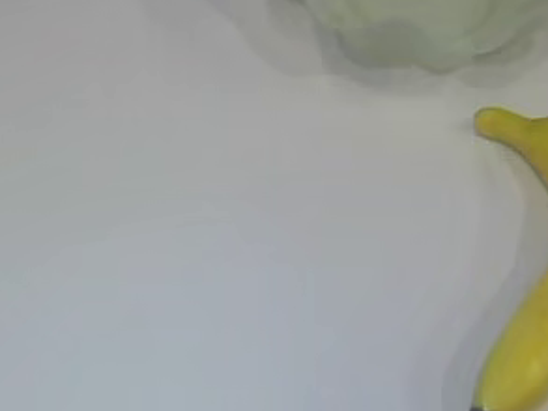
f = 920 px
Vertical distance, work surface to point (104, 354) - 0 centimeters
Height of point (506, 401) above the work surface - 3 centimeters
